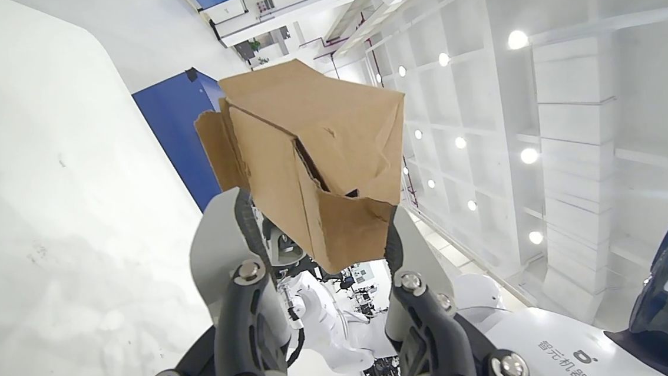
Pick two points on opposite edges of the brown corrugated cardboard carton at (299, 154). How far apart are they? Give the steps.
Physical span ≈ 10.1 cm
Endpoints: (278, 225), (324, 76)
Apparent span = √((324 − 278)² + (225 − 76)²) = 156 px
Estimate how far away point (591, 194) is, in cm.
312.8
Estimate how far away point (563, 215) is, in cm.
359.7
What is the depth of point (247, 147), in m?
0.173
